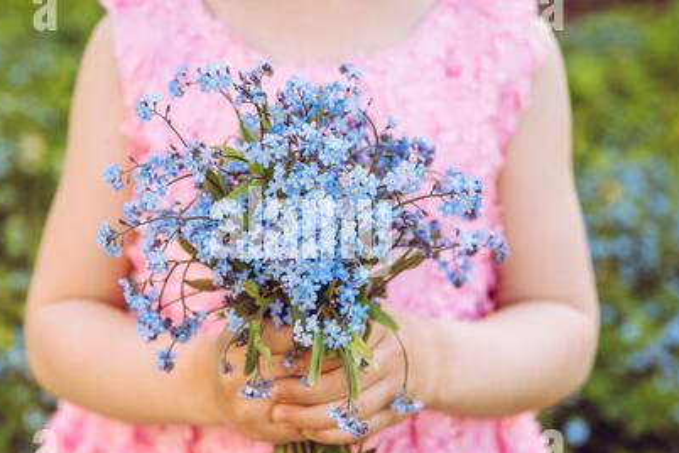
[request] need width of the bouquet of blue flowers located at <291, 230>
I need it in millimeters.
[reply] 165 mm
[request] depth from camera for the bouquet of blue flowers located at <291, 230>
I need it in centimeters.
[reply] 82.5 cm
